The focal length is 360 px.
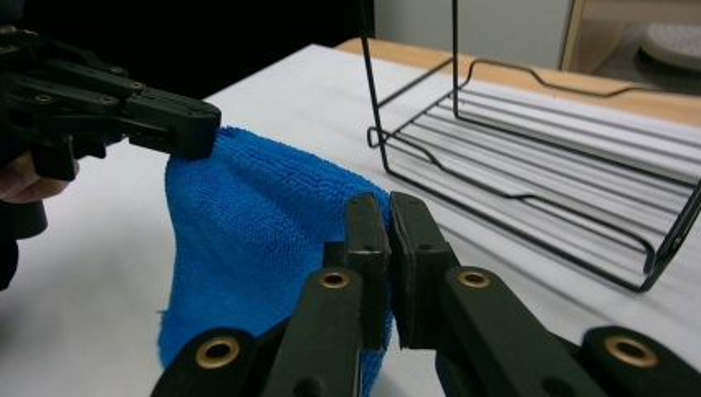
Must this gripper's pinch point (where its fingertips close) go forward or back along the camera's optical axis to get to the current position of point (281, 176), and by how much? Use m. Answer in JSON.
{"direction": "forward", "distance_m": 0.026}

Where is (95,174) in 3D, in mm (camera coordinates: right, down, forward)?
(-303, -28, 425)

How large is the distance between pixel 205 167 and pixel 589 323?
218mm

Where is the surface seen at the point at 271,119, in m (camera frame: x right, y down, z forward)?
(-0.096, -0.097, 0.444)

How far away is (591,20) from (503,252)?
1.475 m

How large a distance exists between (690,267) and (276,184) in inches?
9.41

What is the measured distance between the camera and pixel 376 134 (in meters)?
0.374

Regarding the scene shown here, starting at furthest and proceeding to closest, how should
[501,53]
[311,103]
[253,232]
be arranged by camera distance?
[501,53], [311,103], [253,232]

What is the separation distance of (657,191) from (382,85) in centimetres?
30.3

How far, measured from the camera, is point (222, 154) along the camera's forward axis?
6.75 inches

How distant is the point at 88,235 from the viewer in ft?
1.108

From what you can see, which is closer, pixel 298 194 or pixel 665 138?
pixel 298 194

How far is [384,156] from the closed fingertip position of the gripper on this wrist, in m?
0.202

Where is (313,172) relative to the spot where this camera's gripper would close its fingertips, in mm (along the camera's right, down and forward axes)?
(-22, -15, 13)

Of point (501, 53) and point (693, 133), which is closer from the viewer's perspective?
point (693, 133)

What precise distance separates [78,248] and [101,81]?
0.717 ft

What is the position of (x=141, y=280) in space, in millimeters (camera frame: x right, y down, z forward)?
(-165, 65, 282)

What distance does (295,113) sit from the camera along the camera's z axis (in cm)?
44.5

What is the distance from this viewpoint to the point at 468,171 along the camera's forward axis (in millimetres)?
304

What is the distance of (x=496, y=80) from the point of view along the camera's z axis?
443 millimetres

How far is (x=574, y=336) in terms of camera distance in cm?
19.0

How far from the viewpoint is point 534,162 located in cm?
29.6

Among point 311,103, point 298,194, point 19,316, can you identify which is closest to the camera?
point 298,194

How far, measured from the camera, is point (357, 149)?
360 millimetres

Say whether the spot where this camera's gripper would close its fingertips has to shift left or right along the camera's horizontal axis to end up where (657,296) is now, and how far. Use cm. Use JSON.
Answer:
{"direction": "right", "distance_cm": 16.1}

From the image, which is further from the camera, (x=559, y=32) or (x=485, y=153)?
(x=559, y=32)

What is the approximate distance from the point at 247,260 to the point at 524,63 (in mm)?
1544
